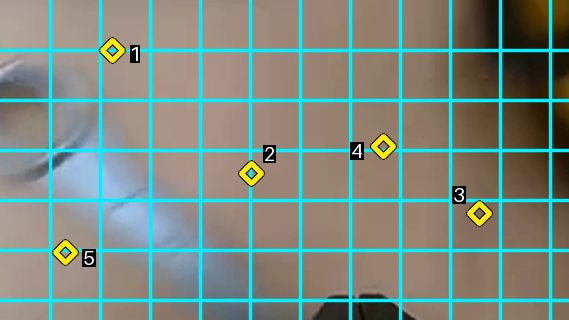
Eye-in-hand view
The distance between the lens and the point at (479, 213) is 129mm.
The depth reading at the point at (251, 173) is 123mm.
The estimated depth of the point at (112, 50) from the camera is 124mm.
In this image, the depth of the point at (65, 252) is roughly 114mm.
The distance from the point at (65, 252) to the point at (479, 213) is 81mm.
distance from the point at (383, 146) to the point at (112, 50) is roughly 56mm
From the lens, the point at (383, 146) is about 128mm away.
